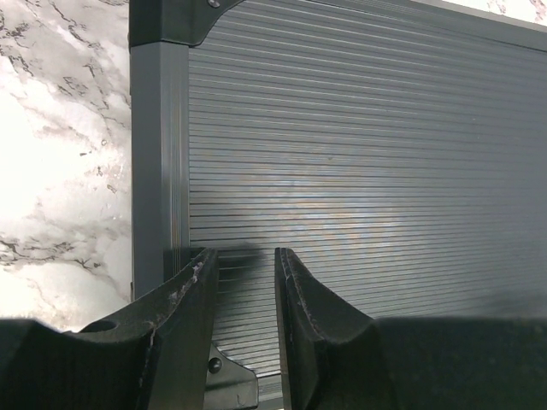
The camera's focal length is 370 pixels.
(1) For this image, is the spot at <544, 230> less than 0.5 m away from the camera? Reply YES or NO.
Solution: YES
(2) I want to know how far the spot at <248, 346> is from the camera. Tell me briefly.
Solution: The estimated depth of the spot at <248, 346> from the camera is 0.159 m.
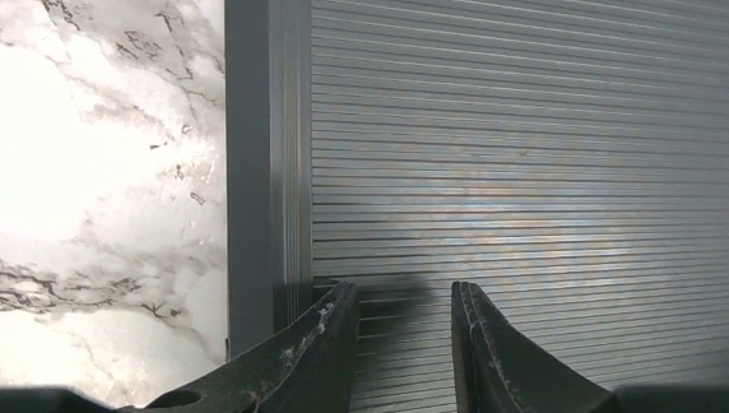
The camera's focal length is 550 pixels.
(3) For this image, is the spot at <122, 102> less than 0.4 m away from the camera? Reply YES or NO.
Solution: YES
(4) I want to know how far the spot at <456, 100> is from the camera. Tell me briefly.
Solution: The estimated depth of the spot at <456, 100> from the camera is 0.161 m.
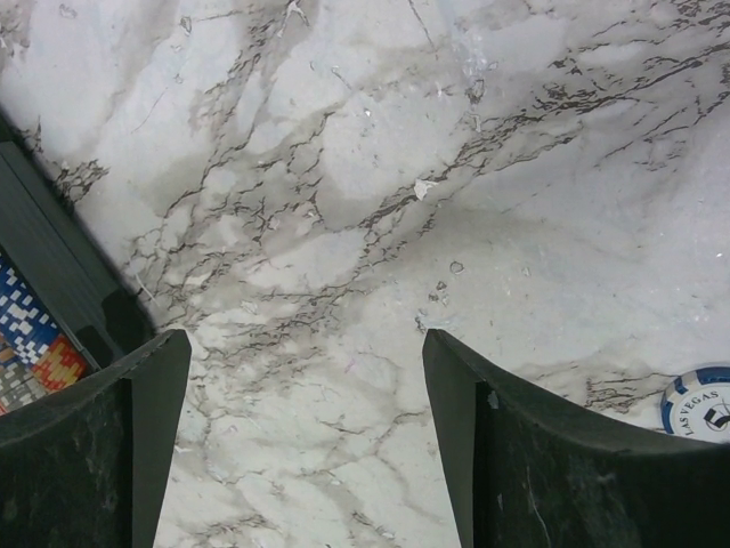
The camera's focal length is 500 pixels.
(5) For this image, is the spot at <8, 39> less than 0.6 m away from the camera? Reply YES or NO.
Solution: YES
(6) I want to know how far the spot at <640, 40> is from the camera. Tell me briefly.
Solution: The estimated depth of the spot at <640, 40> from the camera is 0.166 m.
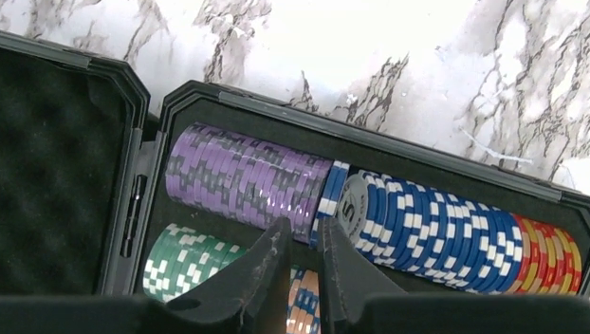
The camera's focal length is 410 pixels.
(7) For this image, is the spot at <470, 194> less than 0.11 m away from the camera? Reply YES or NO.
Solution: NO
(8) I want to know how far the spot at <244, 2> is from the camera. Tell me briefly.
Solution: The estimated depth of the spot at <244, 2> from the camera is 0.237 m.
